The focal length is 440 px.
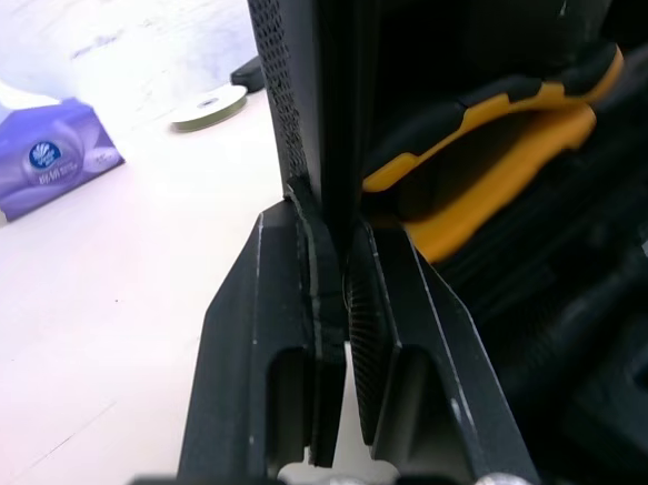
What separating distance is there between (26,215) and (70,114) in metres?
0.106

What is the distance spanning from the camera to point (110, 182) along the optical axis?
404 mm

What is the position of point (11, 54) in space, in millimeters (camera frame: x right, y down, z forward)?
(-322, -194, 435)

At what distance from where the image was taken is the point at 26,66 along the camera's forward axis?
44.5 cm

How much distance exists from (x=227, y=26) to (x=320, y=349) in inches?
23.75

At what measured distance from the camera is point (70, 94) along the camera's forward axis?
1.565 ft

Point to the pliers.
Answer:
[489, 149]

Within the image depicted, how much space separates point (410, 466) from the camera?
63 millimetres

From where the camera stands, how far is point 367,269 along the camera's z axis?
6.7cm

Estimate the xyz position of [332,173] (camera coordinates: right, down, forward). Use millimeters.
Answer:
(1, -10, 62)

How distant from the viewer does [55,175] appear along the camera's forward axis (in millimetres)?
411

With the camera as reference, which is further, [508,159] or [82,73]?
[82,73]

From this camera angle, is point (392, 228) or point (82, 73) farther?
point (82, 73)

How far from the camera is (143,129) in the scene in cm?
53.5

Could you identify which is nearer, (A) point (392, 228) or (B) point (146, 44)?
(A) point (392, 228)

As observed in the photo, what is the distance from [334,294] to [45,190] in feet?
1.449

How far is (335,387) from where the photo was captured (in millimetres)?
61
